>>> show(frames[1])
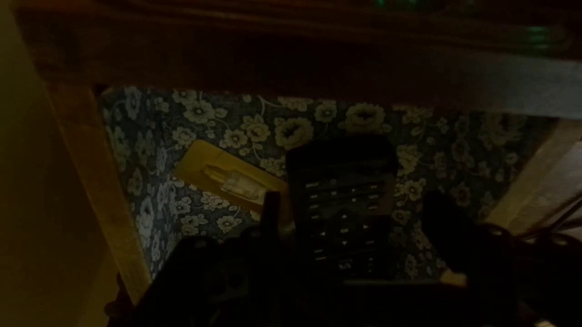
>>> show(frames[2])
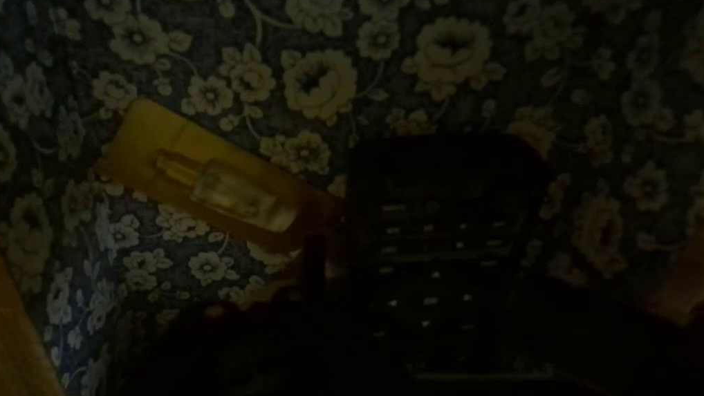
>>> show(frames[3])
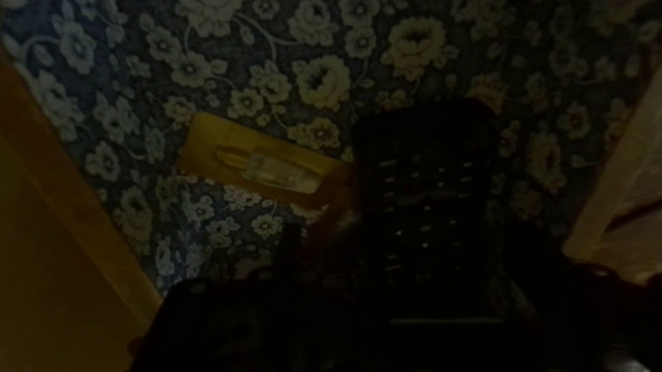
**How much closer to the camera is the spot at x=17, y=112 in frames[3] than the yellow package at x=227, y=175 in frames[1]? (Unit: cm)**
9.8 centimetres

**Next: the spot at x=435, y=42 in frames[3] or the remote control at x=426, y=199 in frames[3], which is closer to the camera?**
the spot at x=435, y=42 in frames[3]

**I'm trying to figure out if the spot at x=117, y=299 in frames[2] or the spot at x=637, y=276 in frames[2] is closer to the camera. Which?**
the spot at x=637, y=276 in frames[2]

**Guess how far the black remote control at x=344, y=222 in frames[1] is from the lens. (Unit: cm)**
around 18.7 centimetres

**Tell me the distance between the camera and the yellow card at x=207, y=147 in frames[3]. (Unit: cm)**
around 15.4 centimetres

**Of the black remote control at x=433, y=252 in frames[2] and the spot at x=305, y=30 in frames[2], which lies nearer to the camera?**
the spot at x=305, y=30 in frames[2]

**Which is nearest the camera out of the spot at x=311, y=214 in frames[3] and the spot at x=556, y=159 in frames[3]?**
the spot at x=556, y=159 in frames[3]

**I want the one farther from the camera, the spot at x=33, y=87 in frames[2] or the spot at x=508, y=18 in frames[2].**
the spot at x=508, y=18 in frames[2]

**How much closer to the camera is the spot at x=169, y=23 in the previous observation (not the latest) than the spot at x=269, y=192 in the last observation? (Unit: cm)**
4.9 centimetres

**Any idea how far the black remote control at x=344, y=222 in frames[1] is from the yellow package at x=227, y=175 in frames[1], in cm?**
around 7.0 centimetres

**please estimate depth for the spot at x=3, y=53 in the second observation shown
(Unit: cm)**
around 9.9 centimetres

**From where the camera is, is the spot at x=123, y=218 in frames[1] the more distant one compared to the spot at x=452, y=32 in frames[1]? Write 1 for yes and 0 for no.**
1

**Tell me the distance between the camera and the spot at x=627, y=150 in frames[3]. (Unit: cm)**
around 10.9 centimetres

